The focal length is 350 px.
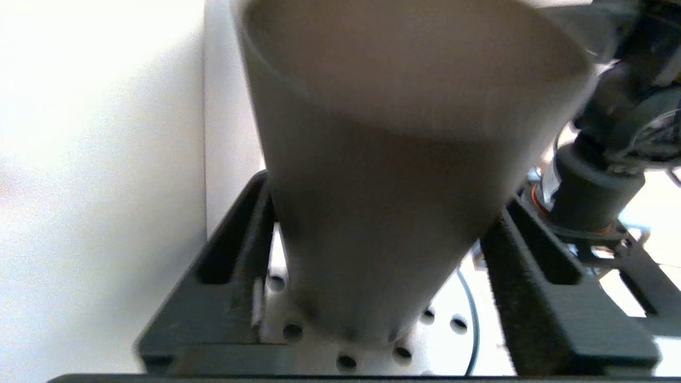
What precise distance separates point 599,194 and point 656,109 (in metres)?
0.091

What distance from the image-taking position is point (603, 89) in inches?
11.87

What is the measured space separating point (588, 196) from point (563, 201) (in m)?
0.024

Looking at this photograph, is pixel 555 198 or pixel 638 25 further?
pixel 555 198

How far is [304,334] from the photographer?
17.5cm

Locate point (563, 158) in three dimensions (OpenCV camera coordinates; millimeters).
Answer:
(227, -37, 348)

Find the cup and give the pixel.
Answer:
(404, 106)

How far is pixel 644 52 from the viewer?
257mm

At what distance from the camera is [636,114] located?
0.277 m

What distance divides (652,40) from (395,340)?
28.6 centimetres

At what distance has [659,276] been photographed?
333mm

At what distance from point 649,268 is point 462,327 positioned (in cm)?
31.5

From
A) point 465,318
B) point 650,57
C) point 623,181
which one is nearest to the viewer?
point 465,318

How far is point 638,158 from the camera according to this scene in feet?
0.986

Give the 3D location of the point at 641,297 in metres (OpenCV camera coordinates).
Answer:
(0.280, 0.096, 0.316)

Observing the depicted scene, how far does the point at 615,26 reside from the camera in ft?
0.861

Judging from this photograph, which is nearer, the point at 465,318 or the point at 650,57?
the point at 465,318

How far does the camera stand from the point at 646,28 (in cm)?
25.2
